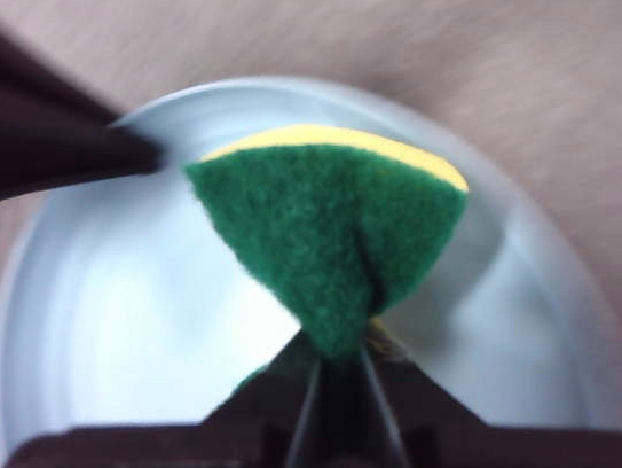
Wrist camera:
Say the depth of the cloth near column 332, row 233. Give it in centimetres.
12.0 centimetres
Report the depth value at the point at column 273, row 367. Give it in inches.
3.9 inches
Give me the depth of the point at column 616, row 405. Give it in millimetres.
263 millimetres
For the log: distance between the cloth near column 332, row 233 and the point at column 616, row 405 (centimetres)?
22.9 centimetres
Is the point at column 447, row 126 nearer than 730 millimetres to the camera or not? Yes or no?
Yes
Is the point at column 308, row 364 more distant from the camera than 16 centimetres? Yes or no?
No
